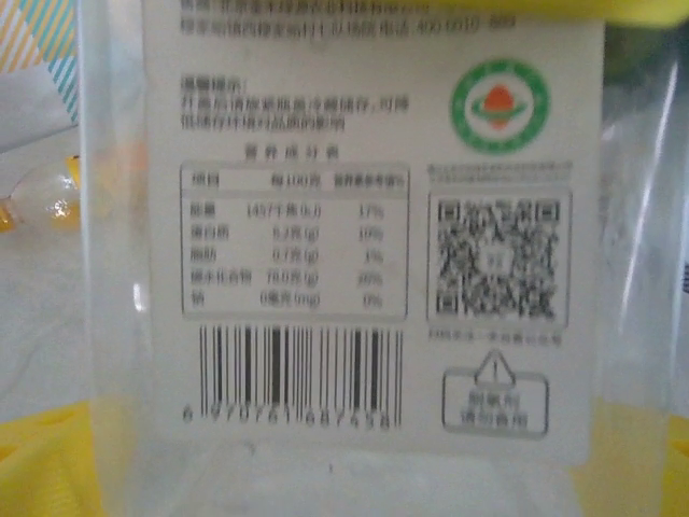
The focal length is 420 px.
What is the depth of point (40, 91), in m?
0.464
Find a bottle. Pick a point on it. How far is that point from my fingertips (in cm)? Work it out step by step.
Where the fingertips would meet: pixel (342, 420), depth ≈ 9.3 cm
Bottle: pixel (41, 204), depth ≈ 39.0 cm
Forward = object depth - fingertip depth = 39.0 - 9.3 = 29.7 cm
Right of the fingertips ≈ -27.7 cm
Down from the fingertips ≈ -8.7 cm
Distance = √(forward² + right² + down²) = √(29.7² + (-27.7)² + (-8.7)²) = 41.5 cm
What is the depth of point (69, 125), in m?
0.508
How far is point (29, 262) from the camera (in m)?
0.391
